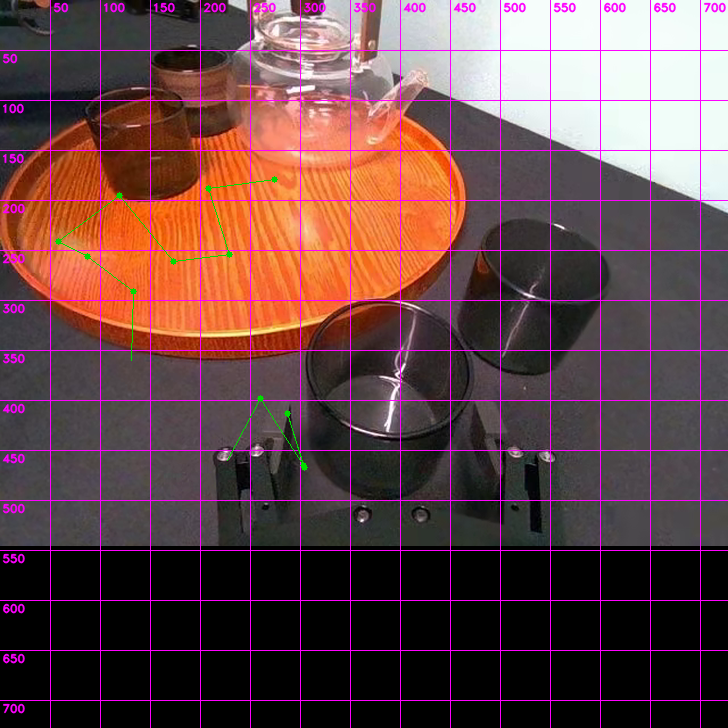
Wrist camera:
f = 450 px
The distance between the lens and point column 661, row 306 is 11.3 inches.
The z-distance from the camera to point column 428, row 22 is 20.1 inches.
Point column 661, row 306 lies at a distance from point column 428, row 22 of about 15.9 inches.
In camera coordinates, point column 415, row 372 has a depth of 8.8 inches.
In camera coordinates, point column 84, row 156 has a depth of 14.7 inches.
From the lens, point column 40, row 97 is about 18.0 inches away.
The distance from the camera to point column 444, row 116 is 18.9 inches.
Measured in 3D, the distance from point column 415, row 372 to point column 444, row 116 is 13.5 inches.
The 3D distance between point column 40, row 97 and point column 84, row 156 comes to 6.1 inches.
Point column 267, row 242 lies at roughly 12.0 inches from the camera.
